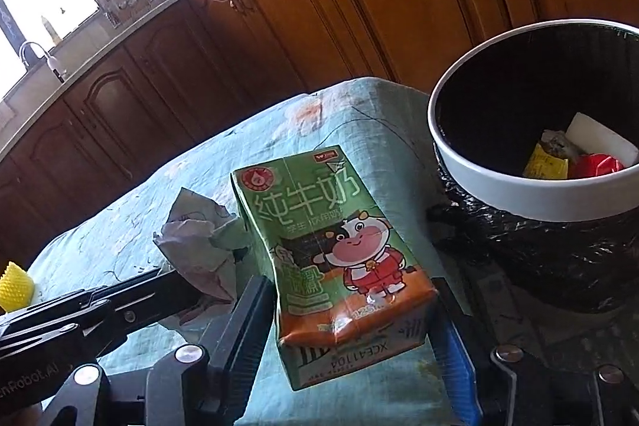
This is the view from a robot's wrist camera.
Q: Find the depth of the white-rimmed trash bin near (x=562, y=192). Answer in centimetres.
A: 15.7 cm
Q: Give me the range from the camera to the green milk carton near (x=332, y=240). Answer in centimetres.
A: 10.2 cm
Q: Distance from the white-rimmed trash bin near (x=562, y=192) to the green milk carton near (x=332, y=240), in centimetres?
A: 12.4 cm
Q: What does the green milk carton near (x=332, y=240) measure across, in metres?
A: 0.037 m
